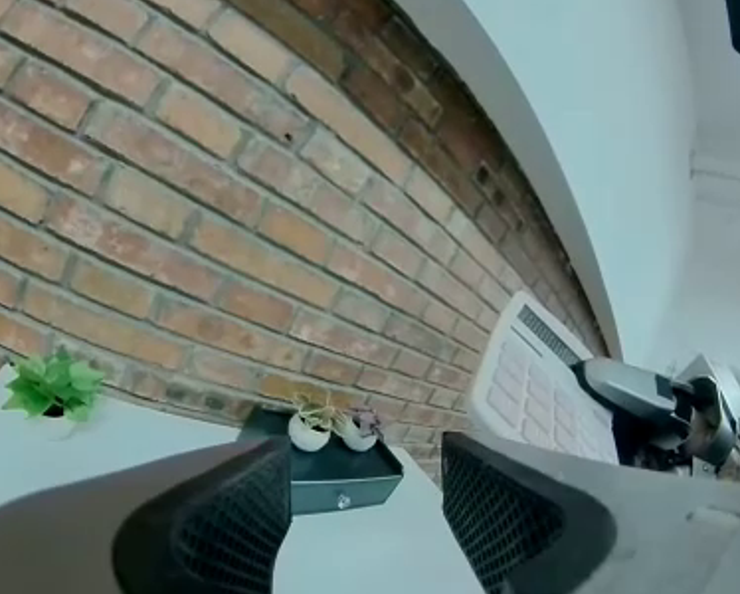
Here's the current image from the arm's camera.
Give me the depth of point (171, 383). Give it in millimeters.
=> 401mm.
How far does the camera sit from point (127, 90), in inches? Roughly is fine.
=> 10in.
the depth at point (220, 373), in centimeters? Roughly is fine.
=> 44cm.
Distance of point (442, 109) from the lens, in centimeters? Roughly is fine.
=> 47cm.
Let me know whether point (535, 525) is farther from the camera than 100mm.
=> No.
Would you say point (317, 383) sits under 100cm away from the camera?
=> Yes.
